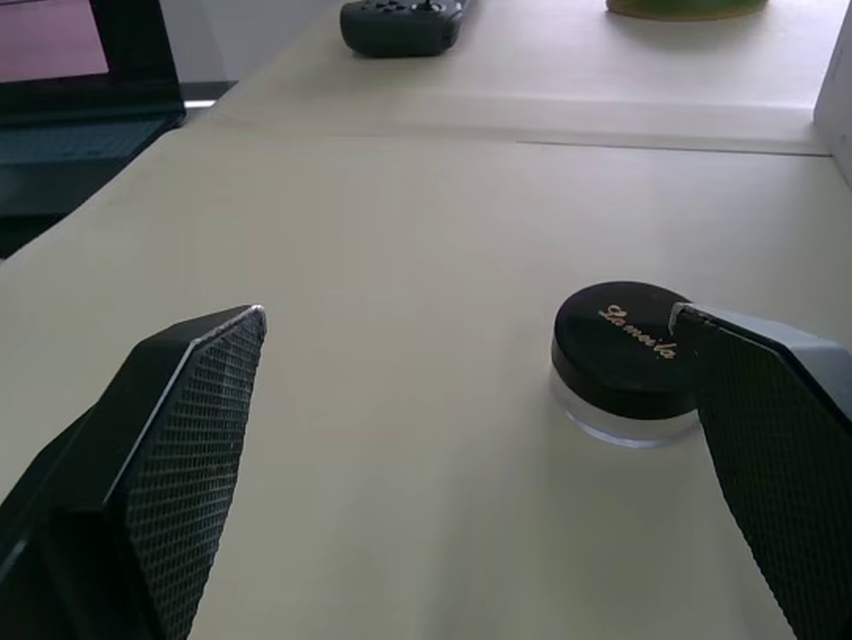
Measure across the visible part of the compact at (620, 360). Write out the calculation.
True span ≈ 5.3 cm
Opposite edges: (614, 282), (628, 445)
Span in pixels = √((628 − 614)² + (445 − 282)²) = 164 px
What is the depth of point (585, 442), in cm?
19.2
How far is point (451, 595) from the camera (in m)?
0.158
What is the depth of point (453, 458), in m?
0.193
